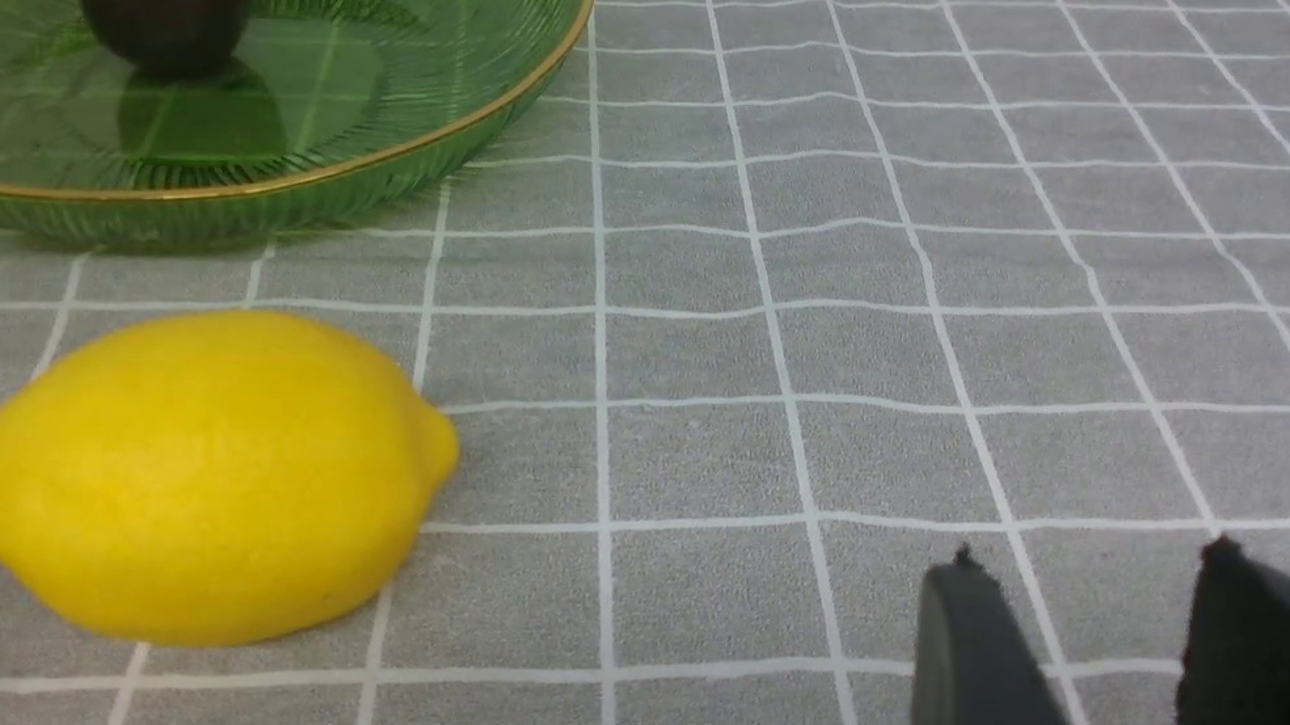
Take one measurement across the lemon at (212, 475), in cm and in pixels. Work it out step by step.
Real size ≈ 6.4 cm
Edges: (212, 312), (212, 645)
Apparent size = 645 - 312 = 333 px
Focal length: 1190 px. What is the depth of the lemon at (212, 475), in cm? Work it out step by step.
Depth = focal length · real size / apparent size = 1190 · 6.4 / 333 = 22.9 cm
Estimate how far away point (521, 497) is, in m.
0.276
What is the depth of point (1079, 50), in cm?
44.5
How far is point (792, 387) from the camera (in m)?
0.306
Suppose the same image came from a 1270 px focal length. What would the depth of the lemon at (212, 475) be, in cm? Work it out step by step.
Depth = focal length · real size / apparent size = 1270 · 6.4 / 333 = 24.4 cm
